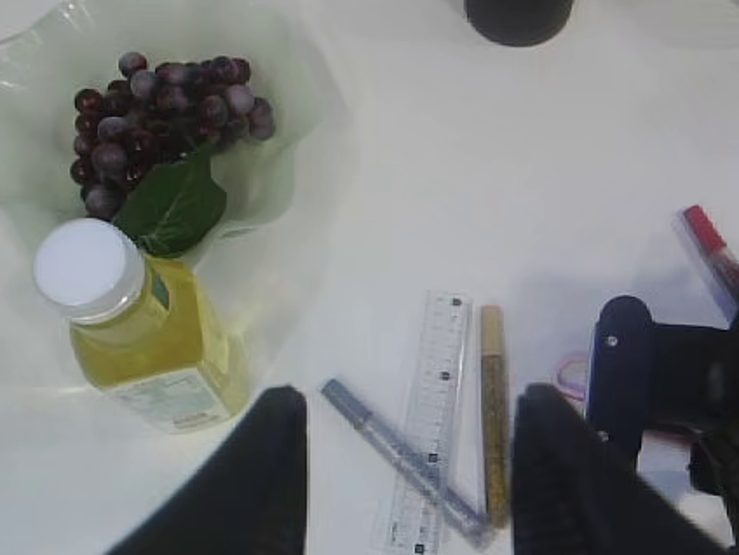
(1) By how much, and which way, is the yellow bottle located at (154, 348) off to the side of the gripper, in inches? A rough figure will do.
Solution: left by 5 in
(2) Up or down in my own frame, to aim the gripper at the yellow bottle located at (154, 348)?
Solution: down
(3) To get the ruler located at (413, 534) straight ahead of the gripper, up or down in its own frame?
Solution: down
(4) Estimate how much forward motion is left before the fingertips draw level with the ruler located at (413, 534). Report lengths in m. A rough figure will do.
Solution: 0.29 m
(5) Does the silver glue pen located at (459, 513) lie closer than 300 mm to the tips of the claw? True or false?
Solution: false
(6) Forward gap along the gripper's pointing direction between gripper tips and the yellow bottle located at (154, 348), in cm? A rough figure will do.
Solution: 25 cm
